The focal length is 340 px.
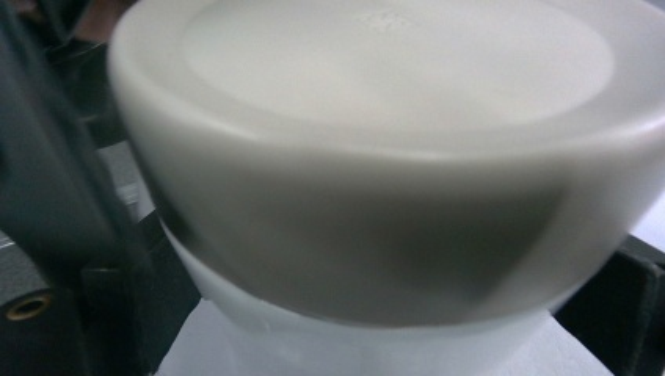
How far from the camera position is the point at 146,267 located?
64 mm

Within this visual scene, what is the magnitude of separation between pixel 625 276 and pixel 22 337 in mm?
103

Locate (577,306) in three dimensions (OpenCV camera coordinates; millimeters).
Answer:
(55, 26, 75)

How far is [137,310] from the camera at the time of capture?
0.062m

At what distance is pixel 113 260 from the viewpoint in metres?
0.061

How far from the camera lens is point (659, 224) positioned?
203mm

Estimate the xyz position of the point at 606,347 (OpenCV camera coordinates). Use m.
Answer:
(0.057, 0.033, 0.070)

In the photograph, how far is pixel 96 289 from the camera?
0.193ft

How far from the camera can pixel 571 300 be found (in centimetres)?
7.6

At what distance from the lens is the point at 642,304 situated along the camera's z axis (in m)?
0.064

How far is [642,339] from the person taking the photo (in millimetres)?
64

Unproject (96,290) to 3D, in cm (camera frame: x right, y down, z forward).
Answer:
(-4.1, 1.8, 5.9)

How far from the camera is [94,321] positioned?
6.0 cm

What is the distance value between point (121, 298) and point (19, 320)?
0.043 ft
